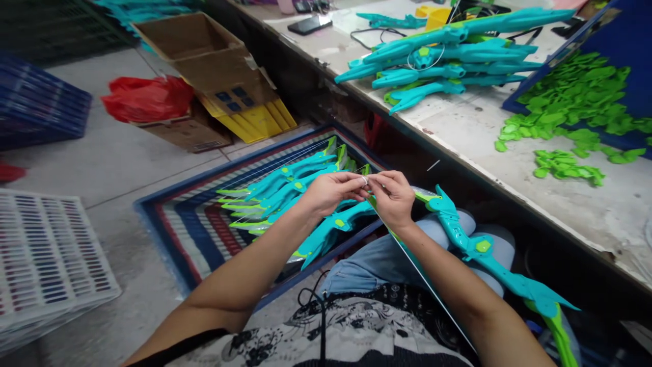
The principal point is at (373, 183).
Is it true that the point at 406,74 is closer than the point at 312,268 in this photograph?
Yes

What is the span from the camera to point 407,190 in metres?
0.243

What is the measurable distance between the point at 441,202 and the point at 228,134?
139.2cm

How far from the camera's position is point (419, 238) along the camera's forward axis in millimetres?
252

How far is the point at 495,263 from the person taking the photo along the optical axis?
363 mm

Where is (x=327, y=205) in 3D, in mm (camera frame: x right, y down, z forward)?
(-69, 43, 242)

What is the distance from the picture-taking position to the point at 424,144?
43.2cm

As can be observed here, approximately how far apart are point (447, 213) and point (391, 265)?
207mm

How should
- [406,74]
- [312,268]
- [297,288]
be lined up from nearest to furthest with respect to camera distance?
[406,74]
[312,268]
[297,288]

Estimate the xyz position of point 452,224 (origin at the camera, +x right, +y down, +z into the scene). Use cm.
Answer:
(19.3, 13.1, 39.6)

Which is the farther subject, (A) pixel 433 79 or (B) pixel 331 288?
(A) pixel 433 79

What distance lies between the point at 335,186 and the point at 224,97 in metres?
0.973

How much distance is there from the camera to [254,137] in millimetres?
1117

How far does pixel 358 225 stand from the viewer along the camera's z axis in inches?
30.19

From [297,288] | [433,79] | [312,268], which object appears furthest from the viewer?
[297,288]

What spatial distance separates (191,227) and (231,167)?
0.345 meters

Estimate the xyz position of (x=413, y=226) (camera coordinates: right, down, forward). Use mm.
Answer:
(65, 91, 261)

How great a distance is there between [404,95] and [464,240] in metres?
0.486

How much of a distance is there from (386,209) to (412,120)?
323 millimetres

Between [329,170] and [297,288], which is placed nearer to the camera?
[329,170]

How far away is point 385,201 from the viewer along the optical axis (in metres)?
0.250

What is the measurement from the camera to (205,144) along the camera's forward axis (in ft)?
3.332

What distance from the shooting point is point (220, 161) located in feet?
3.562
